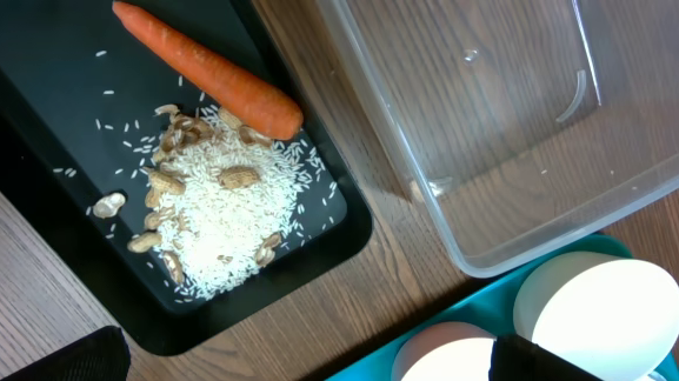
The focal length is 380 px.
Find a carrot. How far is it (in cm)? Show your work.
Position in the image: (245, 94)
Opposite edges: (195, 84), (214, 53)
Apparent size = sqrt((214 - 195)**2 + (84 - 53)**2) = 36 px
Physical size ~ 2.2 cm
Depth = focal length * physical size / apparent size = 380 * 2.2 / 36 = 23.2 cm
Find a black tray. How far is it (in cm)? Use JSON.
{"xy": [22, 46], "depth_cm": 24.1}
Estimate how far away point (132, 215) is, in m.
0.277
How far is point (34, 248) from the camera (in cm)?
28.1
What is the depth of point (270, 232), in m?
0.286
